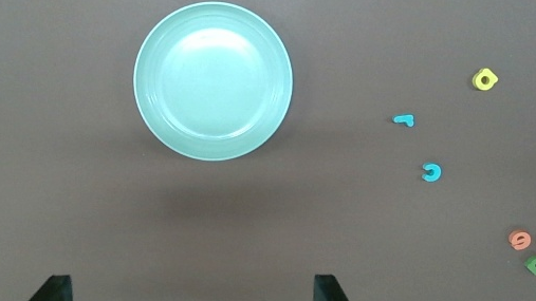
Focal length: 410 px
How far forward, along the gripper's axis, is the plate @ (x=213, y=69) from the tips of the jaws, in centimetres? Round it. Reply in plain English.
The approach depth from the fingertips to the plate @ (x=213, y=69) is about 37 centimetres.
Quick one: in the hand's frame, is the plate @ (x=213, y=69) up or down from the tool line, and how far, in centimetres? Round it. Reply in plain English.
The up/down move of the end effector in its own frame that lines it up with the plate @ (x=213, y=69) is 11 centimetres up.
